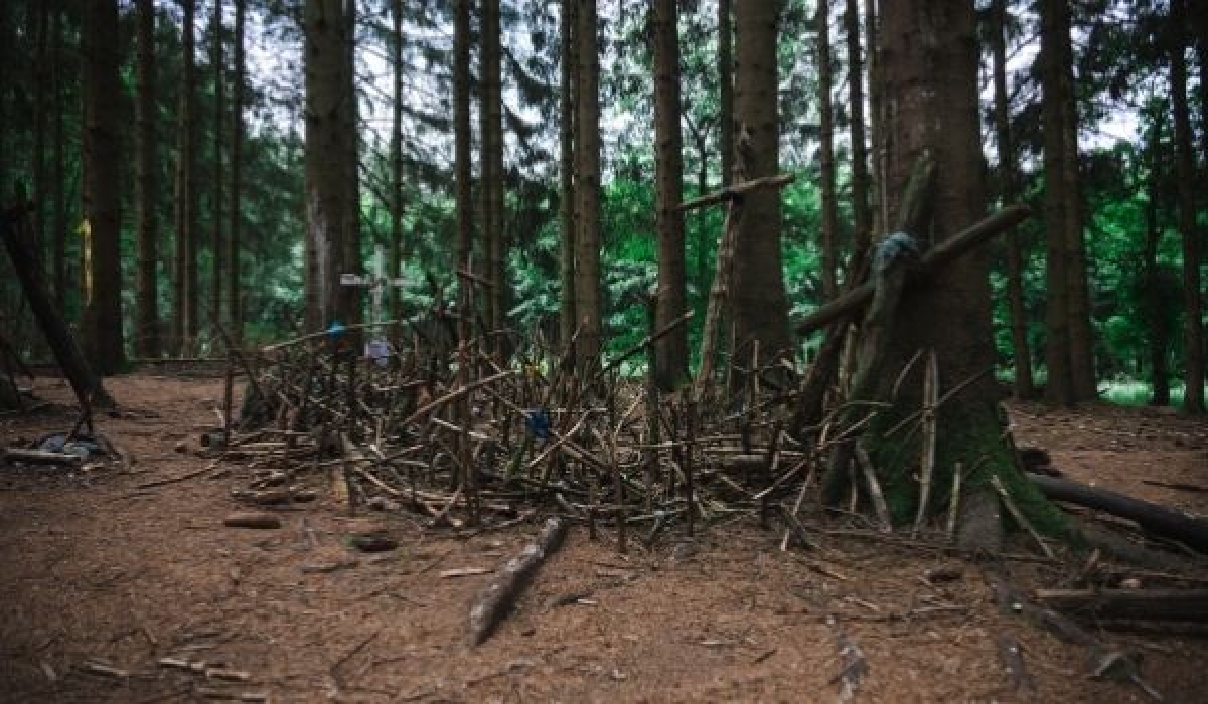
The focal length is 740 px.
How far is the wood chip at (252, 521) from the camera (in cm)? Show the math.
Opposite edges: (222, 521), (281, 521)
Actual span ≈ 26.6 cm
Span in pixels = 281 - 222 = 59 px
Distance = focal length · actual span / span in pixels = 740 · 26.6 / 59 = 333.6 cm
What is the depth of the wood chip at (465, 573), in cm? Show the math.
Opposite edges: (438, 575), (492, 569)
Actual span ≈ 20.4 cm
Span in pixels = √((492 - 438)² + (575 - 569)²) = 54 px
Distance = focal length · actual span / span in pixels = 740 · 20.4 / 54 = 279.6 cm
